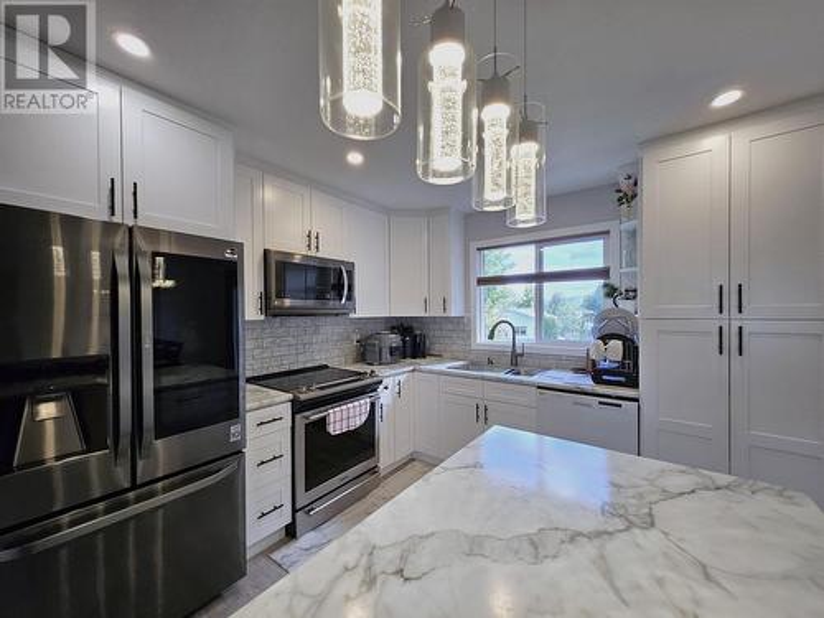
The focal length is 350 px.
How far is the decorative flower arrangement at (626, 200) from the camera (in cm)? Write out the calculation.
Endpoints: (626, 173), (626, 219)
Physical span ~ 31.2 cm
Span in pixels = 219 - 173 = 46 px
Depth = focal length * physical span / span in pixels = 350 * 31.2 / 46 = 237.4 cm
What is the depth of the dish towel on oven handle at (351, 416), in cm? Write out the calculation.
Endpoints: (325, 425), (370, 410)
Physical span ~ 32.9 cm
Span in pixels = sqrt((370 - 325)**2 + (425 - 410)**2) = 47 px
Depth = focal length * physical span / span in pixels = 350 * 32.9 / 47 = 245.0 cm
